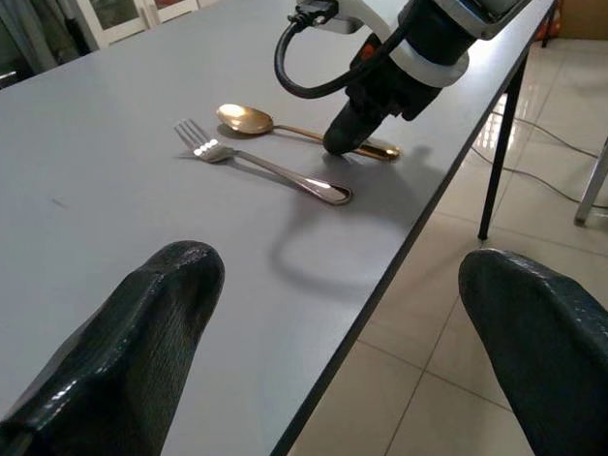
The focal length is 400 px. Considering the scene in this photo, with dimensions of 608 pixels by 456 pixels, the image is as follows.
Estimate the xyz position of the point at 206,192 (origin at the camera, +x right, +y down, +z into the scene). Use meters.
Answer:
(-0.074, -0.027, 0.301)

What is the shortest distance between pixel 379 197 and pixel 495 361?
0.192m

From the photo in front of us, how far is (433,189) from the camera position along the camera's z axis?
0.272m

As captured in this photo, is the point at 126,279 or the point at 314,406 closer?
the point at 126,279

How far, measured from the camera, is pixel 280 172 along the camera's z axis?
0.302 m

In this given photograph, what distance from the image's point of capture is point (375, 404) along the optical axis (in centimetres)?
81.8

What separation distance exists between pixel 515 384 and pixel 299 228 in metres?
0.186

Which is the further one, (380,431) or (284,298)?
(380,431)

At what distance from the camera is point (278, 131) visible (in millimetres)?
358

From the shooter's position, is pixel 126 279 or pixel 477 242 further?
pixel 477 242

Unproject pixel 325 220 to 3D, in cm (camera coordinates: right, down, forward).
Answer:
(1.4, -0.5, 26.1)

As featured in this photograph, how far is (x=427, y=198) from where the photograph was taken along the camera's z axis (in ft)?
0.869

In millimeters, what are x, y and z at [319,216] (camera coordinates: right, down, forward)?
(10, -8, 264)

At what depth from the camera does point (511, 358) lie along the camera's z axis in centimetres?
8.1

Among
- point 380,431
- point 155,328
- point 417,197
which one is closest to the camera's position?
point 155,328

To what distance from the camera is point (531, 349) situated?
0.074 metres

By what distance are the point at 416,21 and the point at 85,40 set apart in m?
0.816

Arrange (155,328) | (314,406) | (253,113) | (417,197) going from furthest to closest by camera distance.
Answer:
1. (253,113)
2. (417,197)
3. (314,406)
4. (155,328)

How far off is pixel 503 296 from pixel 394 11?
0.205 metres

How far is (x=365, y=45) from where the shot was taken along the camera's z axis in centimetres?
25.2

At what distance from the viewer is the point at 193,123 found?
1.225ft

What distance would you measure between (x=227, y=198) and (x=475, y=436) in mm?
744

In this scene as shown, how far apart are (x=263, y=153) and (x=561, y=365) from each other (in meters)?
0.291
